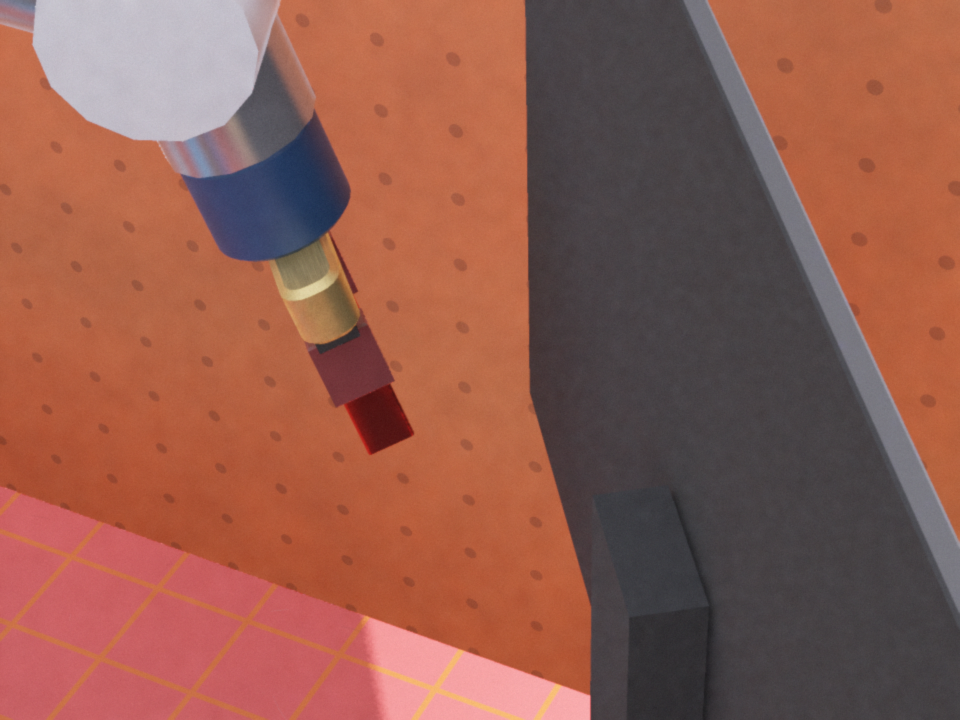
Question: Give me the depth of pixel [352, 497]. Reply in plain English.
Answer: The camera depth at pixel [352, 497] is 136.0 cm.

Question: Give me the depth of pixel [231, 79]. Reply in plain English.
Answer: The camera depth at pixel [231, 79] is 88.3 cm.

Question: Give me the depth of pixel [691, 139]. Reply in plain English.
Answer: The camera depth at pixel [691, 139] is 67.0 cm.

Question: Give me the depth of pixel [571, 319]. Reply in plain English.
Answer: The camera depth at pixel [571, 319] is 92.9 cm.

